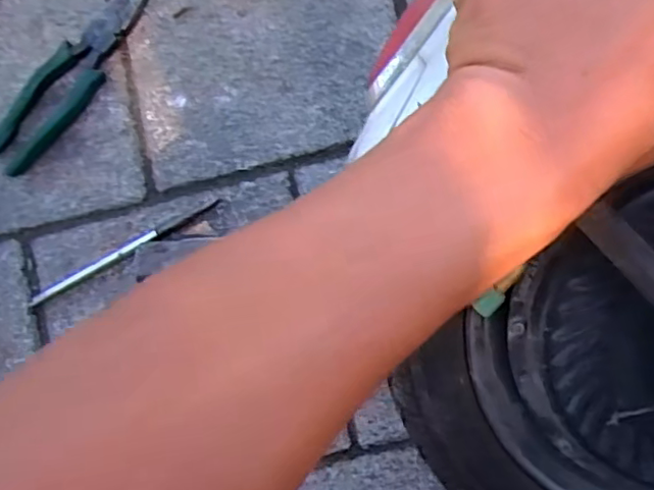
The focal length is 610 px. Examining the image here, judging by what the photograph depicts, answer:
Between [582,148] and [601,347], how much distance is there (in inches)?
6.27

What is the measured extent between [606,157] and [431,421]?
20.5 cm

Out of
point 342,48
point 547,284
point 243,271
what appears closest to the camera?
point 243,271

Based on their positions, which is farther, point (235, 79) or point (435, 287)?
point (235, 79)

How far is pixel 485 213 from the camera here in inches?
7.71

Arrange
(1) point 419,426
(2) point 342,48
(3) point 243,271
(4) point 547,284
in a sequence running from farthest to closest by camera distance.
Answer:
(2) point 342,48 → (1) point 419,426 → (4) point 547,284 → (3) point 243,271

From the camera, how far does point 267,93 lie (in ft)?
1.780

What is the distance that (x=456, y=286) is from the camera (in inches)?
7.64

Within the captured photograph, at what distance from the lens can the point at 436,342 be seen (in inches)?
13.81

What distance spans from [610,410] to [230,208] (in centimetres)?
34.0

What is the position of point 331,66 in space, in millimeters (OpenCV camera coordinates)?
(4, -155, 530)

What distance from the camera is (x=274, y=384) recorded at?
17.2 centimetres

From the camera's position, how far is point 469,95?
20.4 centimetres

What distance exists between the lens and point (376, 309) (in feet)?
0.617

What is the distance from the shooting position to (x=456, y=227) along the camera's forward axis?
0.639 ft

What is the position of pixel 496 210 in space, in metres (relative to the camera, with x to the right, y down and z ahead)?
(0.055, -0.011, 0.196)

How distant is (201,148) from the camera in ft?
1.788

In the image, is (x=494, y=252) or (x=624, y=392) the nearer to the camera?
(x=494, y=252)

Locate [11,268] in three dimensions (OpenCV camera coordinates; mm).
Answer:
(-279, 21, 558)

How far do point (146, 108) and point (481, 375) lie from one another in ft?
1.239

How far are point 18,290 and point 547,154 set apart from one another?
1.646ft

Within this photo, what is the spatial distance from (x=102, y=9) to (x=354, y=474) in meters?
0.466

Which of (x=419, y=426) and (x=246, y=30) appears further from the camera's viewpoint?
(x=246, y=30)
